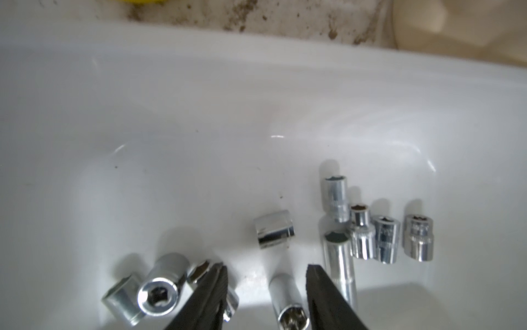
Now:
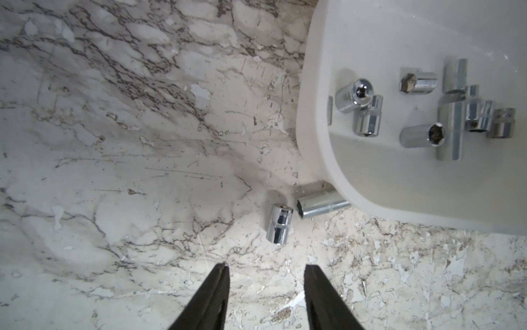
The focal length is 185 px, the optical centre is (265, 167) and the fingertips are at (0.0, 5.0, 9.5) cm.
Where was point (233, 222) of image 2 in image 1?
out of view
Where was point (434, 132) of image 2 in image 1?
[293, 315]
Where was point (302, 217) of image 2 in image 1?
out of view
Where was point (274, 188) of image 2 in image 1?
out of view
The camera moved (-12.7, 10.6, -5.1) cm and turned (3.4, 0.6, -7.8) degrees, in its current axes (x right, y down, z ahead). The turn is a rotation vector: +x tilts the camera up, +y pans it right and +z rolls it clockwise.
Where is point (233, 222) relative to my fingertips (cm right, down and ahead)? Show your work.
Match in image 1: out of view, so can't triangulate
Estimated depth ~ 14.7 cm
Right of the camera ~ -2.6 cm
Down from the camera ~ 4.1 cm
From the fingertips = (right, down, depth) - fingertips = (-2.6, 4.1, 14.7) - (0.0, 5.0, 9.5) = (-2.6, -0.9, 5.2) cm
Would the fingertips close on that exact spot? no
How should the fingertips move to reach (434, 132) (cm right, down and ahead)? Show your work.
Match in image 1: (293, 315)
Lens distortion: small
Corrected for the turn = (293, 315) rotated by (-3.4, -0.6, 7.8) degrees = (270, 336)
Disparity in y = 336 - 132 = 204 px
Pixels from centre = 336 - 167 = 169 px
Depth = (focal length * move down - pixels from centre * move ahead) / disparity = (185 * 10.6 - 169 * (-5.1)) / 204 = (1961 - (-861.9)) / 204 = 2822.9 / 204 = 13.8 cm
Right of the camera = (x - centre x) * depth / focal length = (434 - 265) * 13.8 / 185 = 12.6 cm
Down from the camera = (y - centre y) * depth / focal length = (132 - 167) * 13.8 / 185 = -2.6 cm
From the fingertips = (right, down, depth) - fingertips = (12.6, -2.6, 13.8) - (0.0, 5.0, 9.5) = (12.6, -7.6, 4.3) cm
Would the fingertips close on that exact spot? no
